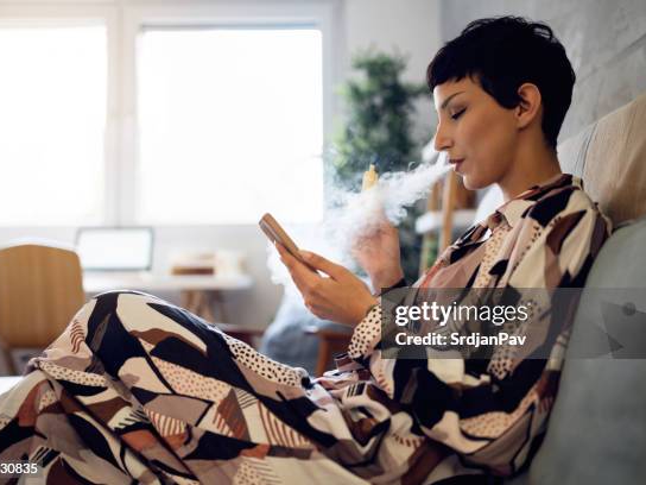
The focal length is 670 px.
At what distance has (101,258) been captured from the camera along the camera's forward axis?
445cm

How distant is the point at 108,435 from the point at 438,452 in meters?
0.48

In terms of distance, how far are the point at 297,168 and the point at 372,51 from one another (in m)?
0.94

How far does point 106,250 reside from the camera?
4.49m

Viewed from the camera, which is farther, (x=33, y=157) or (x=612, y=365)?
(x=33, y=157)

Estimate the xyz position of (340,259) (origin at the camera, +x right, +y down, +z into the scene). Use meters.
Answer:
(0.04, 0.04, 1.51)

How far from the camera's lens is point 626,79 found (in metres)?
1.59

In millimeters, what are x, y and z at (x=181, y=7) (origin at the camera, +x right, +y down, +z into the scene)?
(-1001, -1654, 4728)

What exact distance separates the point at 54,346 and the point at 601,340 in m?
0.79

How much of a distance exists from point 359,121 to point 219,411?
10.6 ft

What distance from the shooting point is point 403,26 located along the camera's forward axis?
15.3ft

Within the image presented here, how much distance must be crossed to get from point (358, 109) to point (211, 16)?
4.70 ft

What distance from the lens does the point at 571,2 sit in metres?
2.01

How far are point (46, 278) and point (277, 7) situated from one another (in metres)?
2.53

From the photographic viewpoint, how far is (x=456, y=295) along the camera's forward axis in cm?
108

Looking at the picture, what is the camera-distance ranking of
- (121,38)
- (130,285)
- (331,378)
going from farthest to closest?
(121,38) → (130,285) → (331,378)

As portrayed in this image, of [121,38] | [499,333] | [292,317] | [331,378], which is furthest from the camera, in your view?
[121,38]

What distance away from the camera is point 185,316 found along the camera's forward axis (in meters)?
1.05

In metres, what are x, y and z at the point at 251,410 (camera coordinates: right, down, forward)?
(-0.11, 0.25, 0.98)

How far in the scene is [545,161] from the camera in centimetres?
124

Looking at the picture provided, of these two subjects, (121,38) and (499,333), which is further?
(121,38)

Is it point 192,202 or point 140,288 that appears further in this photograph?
point 192,202

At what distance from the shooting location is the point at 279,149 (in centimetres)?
480
